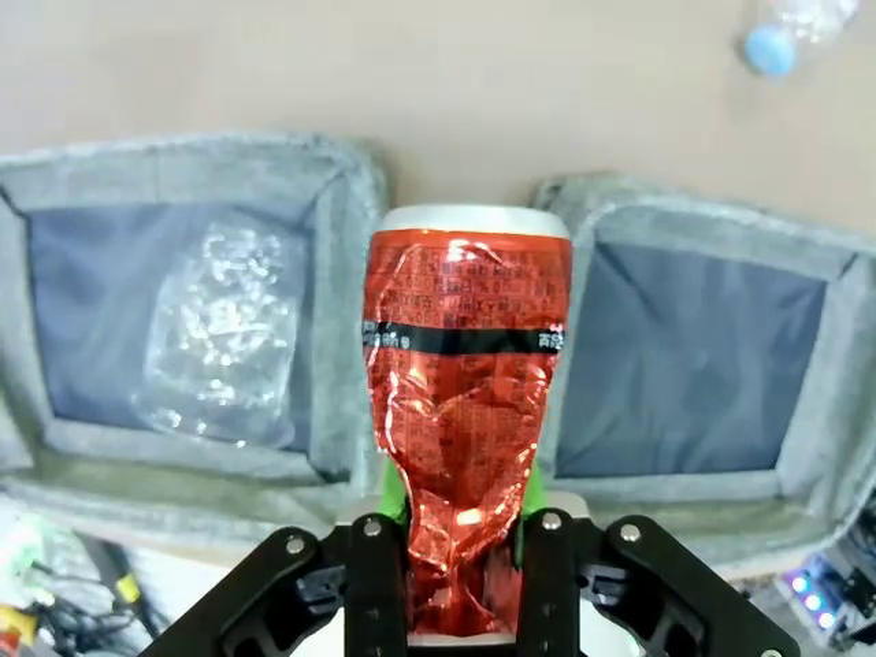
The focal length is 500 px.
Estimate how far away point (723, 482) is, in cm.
33.5
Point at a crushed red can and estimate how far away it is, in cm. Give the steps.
Position in the image: (463, 438)
Endpoints: (372, 420), (538, 432)
Size in the image = sqrt((538 - 372)^2 + (432 - 420)^2) = 166 px
Actual size ≈ 3.7 cm
Depth = focal length * actual size / size in the image = 500 * 3.7 / 166 = 11.1 cm
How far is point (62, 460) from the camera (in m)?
0.291
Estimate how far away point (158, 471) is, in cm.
30.0
